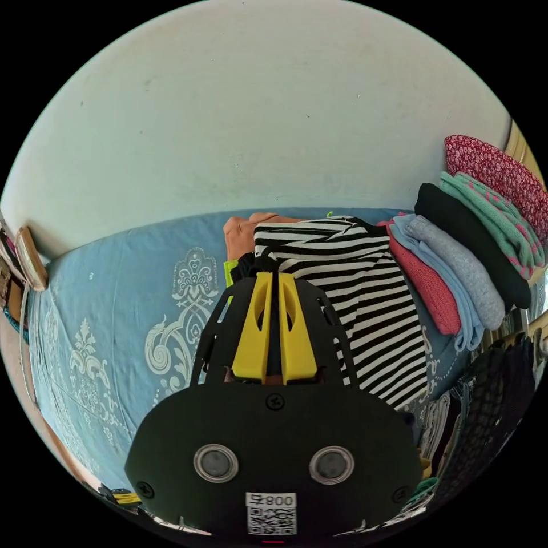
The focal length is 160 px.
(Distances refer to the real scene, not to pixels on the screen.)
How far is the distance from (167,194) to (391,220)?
0.601 m

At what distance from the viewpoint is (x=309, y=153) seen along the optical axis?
27.7 cm

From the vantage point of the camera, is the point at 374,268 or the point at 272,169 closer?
the point at 374,268

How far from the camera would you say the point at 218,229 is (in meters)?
0.350

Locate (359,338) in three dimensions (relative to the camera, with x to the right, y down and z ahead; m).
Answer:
(0.107, 0.079, 0.181)

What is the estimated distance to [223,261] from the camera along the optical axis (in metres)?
0.317

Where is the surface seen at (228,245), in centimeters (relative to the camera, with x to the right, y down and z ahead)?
(-8.8, -5.8, 28.1)

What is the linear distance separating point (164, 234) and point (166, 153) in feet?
0.633

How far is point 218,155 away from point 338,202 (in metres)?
0.331

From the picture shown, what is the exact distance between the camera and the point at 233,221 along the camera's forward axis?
0.287 m

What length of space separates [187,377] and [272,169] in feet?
1.452

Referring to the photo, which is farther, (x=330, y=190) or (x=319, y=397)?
(x=330, y=190)

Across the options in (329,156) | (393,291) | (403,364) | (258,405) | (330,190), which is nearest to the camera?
(258,405)

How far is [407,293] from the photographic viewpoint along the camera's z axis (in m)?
0.238

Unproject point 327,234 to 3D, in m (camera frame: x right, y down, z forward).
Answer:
(0.077, -0.064, 0.228)

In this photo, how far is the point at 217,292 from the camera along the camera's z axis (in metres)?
0.290

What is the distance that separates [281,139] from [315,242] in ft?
0.745

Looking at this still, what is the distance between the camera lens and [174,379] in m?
0.216

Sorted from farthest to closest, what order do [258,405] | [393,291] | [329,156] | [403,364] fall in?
1. [329,156]
2. [393,291]
3. [403,364]
4. [258,405]

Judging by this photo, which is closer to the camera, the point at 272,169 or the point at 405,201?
the point at 272,169

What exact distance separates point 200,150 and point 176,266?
0.246 metres

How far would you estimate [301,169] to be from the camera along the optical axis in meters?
0.311

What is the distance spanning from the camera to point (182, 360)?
0.233 metres
